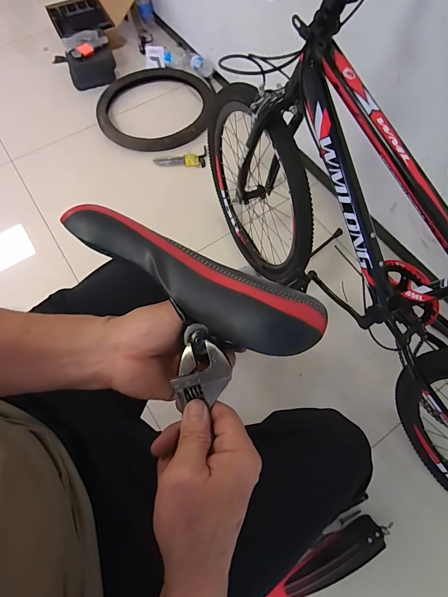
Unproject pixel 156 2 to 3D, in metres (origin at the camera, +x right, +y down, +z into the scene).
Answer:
(-0.304, -1.379, 1.619)

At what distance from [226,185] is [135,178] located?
18.99 inches

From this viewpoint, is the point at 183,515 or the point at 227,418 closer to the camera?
the point at 183,515

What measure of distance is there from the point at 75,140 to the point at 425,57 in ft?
4.216

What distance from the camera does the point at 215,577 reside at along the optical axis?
0.228m

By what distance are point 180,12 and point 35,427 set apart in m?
1.893

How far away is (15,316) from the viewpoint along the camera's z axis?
33.1 cm

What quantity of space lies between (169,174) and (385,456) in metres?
1.264

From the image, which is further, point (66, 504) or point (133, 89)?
point (133, 89)

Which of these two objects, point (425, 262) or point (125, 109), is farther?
point (125, 109)

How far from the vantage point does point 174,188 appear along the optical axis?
1.423 meters

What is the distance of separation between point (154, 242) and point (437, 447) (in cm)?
84.1

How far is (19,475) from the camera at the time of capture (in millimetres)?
286

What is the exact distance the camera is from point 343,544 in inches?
29.55

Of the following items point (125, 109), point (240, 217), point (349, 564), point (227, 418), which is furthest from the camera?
point (125, 109)

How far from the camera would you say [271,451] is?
44.9cm

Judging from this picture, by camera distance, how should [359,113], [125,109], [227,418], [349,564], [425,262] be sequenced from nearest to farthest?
[227,418]
[359,113]
[349,564]
[425,262]
[125,109]

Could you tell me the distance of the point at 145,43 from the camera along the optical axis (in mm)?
1664

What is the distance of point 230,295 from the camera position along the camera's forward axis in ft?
0.948

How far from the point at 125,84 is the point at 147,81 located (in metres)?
0.096

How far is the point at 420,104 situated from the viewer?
29.19 inches

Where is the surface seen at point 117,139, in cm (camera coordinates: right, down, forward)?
(-40.8, -63.1, 139.7)

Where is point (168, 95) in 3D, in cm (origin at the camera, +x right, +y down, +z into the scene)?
(-23.0, -89.1, 152.3)
